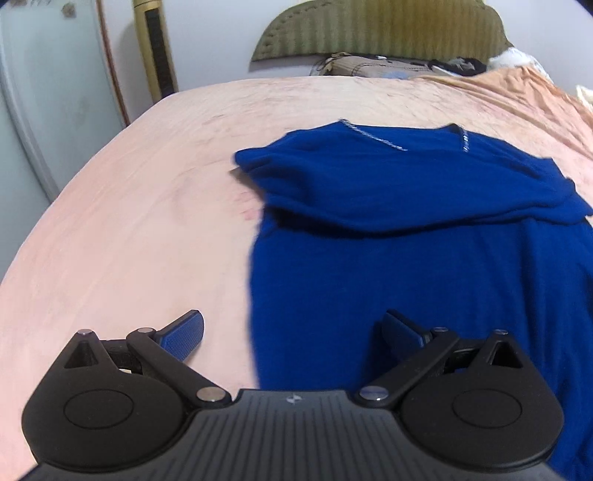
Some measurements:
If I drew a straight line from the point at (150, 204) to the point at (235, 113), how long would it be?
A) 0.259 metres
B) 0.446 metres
A) 0.259 metres
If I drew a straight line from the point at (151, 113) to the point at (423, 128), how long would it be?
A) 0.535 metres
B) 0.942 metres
A) 0.535 metres
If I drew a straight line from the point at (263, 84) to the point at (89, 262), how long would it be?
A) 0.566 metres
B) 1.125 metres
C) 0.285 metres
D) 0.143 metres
A) 0.566 metres
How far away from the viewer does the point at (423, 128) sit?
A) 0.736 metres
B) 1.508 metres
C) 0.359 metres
C) 0.359 metres
